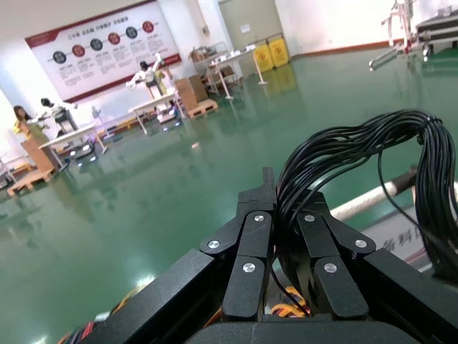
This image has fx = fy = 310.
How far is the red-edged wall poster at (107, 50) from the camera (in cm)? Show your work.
Real span ≈ 381.6 cm
Opposite edges: (44, 70), (170, 32)
Span in pixels = sqrt((170 - 44)^2 + (70 - 32)^2) = 132 px
Distance = focal length * real span / span in pixels = 310 * 381.6 / 132 = 896.2 cm
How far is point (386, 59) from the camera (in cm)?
723.8
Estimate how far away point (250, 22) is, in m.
10.577
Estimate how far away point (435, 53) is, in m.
6.455
